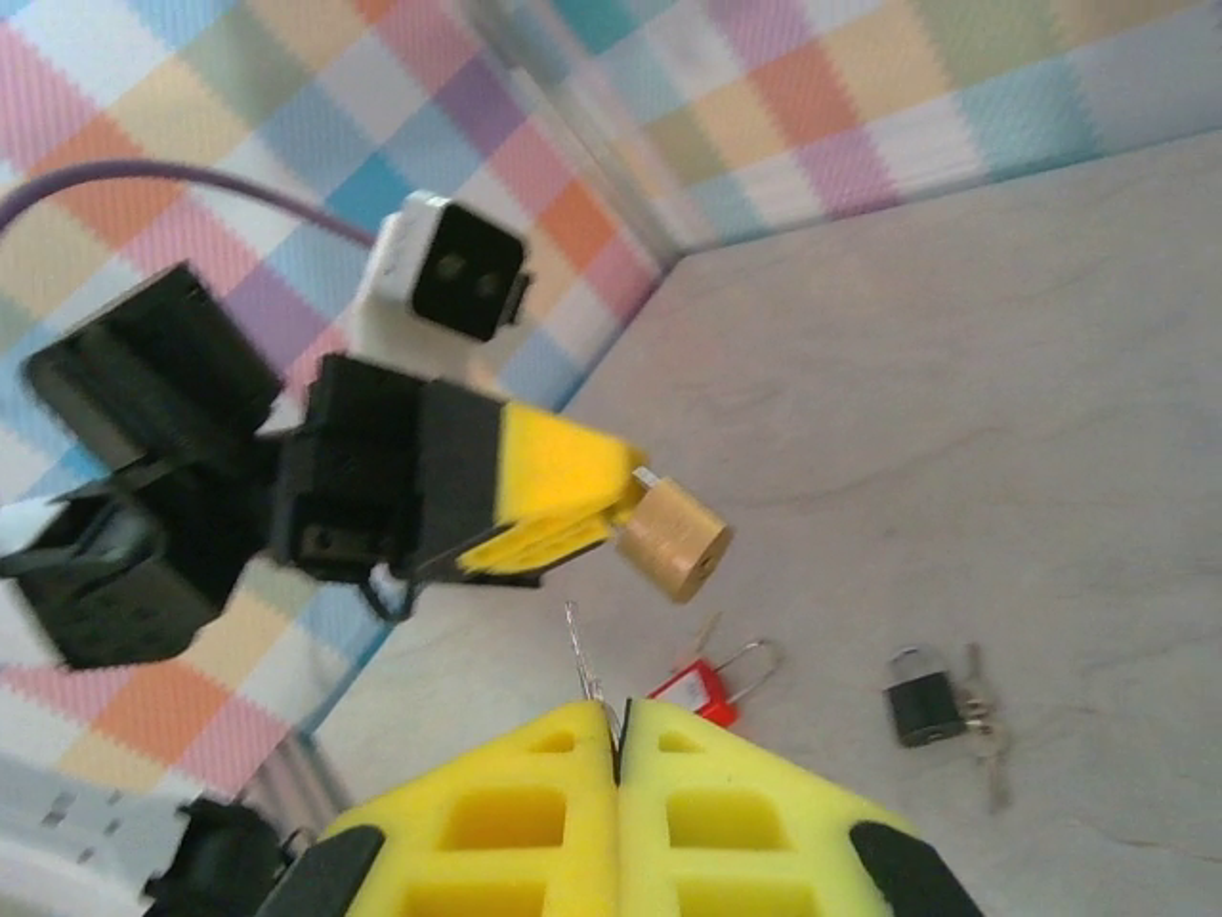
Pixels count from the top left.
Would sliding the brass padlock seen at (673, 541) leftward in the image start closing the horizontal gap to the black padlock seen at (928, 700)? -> No.
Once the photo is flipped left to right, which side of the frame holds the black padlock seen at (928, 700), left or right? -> Left.
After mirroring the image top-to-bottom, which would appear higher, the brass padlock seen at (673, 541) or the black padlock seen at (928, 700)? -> The black padlock.
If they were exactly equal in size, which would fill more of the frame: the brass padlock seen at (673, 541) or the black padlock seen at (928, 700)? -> The brass padlock.
